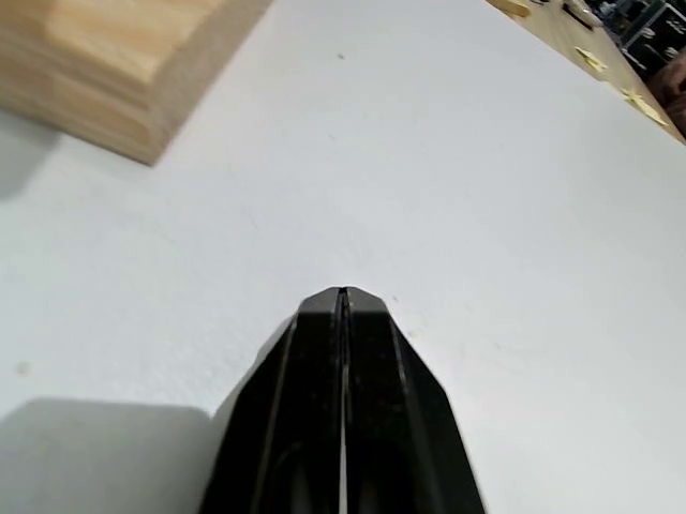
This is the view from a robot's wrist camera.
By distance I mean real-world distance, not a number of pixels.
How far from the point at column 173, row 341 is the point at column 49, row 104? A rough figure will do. about 0.07 m
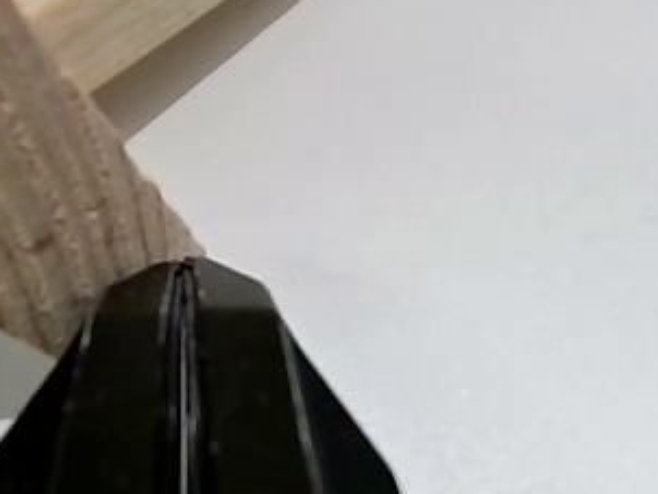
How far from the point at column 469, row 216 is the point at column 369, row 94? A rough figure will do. about 0.03 m
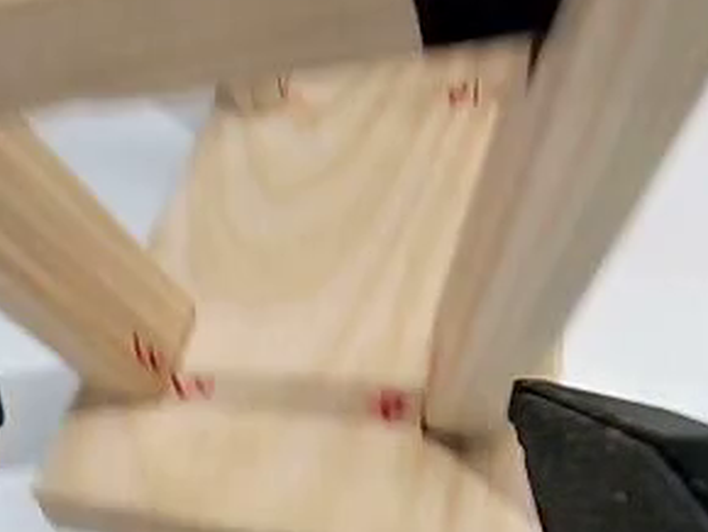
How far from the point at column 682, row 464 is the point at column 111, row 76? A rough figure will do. about 0.10 m
